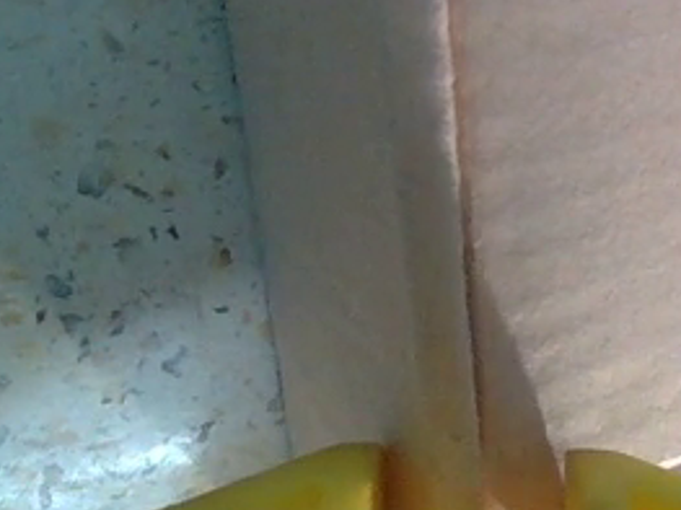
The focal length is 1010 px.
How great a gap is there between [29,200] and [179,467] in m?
0.04

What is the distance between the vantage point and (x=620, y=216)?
8.6 cm

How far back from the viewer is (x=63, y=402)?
115mm

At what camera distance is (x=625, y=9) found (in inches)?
3.14

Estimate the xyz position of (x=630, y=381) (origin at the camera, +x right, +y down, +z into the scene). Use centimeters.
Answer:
(2.7, 1.2, 9.3)

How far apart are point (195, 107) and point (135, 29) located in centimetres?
1.0

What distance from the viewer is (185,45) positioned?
0.11 metres

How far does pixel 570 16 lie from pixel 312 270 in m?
0.04

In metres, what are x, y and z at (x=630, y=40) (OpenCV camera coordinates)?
(0.024, -0.018, 0.081)

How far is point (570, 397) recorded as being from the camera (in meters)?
0.09

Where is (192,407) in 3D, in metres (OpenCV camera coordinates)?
(-0.016, 0.017, 0.121)

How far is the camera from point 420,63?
0.243 ft

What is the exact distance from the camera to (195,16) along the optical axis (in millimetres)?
107

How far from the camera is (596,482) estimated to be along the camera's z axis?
81 mm

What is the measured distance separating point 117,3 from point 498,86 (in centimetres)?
4.5

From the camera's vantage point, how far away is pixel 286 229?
4.20 inches

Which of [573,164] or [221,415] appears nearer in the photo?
[573,164]

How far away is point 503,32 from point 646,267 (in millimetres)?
27

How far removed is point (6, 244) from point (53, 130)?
1.2 cm

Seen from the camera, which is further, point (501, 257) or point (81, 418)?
point (81, 418)
